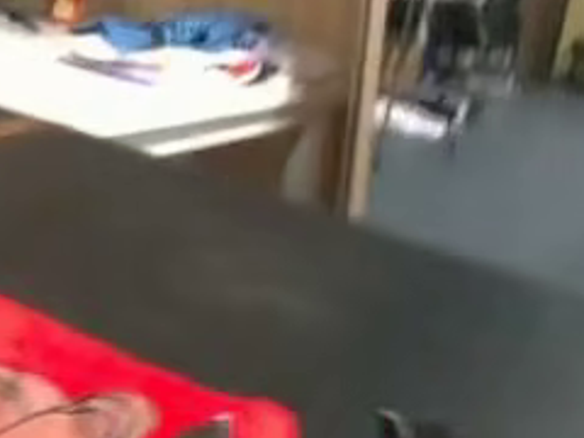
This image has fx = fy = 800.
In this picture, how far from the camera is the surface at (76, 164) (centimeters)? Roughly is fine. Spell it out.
sixty centimetres
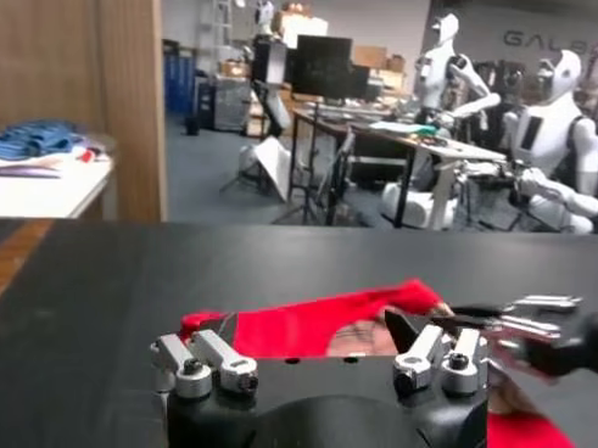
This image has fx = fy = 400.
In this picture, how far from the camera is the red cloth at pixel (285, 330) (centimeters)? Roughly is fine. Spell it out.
forty-one centimetres
